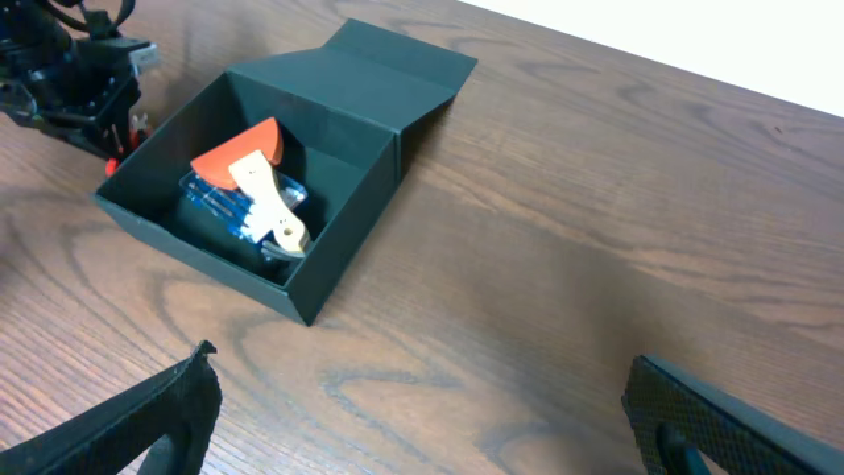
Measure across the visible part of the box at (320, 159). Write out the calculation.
Actual span ≈ 21.6 cm
Opposite edges: (206, 87), (388, 201)
Span in pixels = √((388 − 206)² + (201 − 87)²) = 215 px
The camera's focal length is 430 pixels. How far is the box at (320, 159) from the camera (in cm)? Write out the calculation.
Distance from the camera = focal length × actual span ÷ span in pixels = 430 × 21.6 ÷ 215 = 43.2 cm
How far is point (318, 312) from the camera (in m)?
0.389
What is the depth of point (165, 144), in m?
0.402
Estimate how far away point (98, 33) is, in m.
0.405
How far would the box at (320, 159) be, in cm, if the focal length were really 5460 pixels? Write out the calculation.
Distance from the camera = focal length × actual span ÷ span in pixels = 5460 × 21.6 ÷ 215 = 548.5 cm
